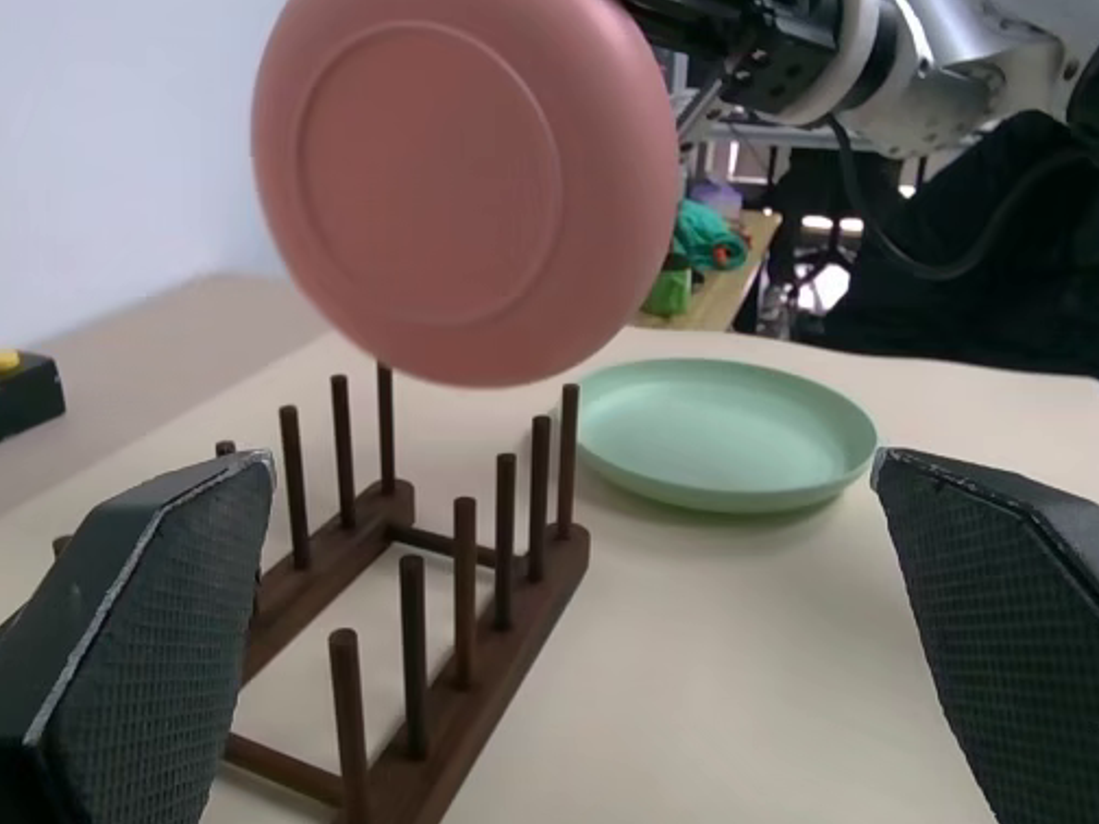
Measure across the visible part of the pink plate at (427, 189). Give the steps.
Physical size: about 14.2 cm
Edge pixels: (314, 299), (616, 6)
Size in the image = sqrt((616 - 314)^2 + (299 - 6)^2) = 421 px
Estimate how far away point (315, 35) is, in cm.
26.5
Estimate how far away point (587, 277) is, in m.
0.269
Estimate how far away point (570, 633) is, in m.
0.344
